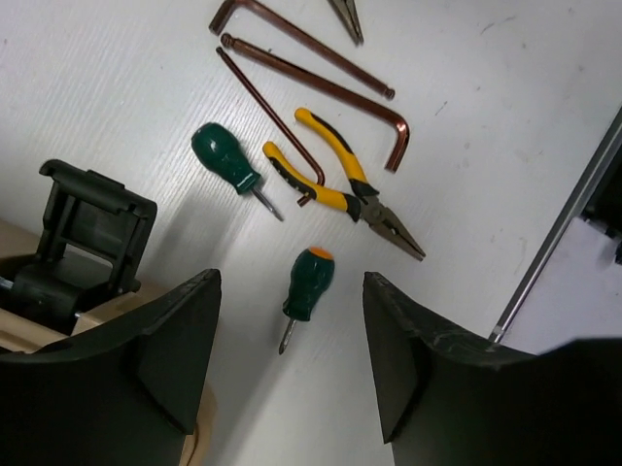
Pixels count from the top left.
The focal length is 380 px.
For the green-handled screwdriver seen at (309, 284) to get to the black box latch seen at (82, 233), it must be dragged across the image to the left.
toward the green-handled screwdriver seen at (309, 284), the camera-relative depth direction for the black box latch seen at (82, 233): farther
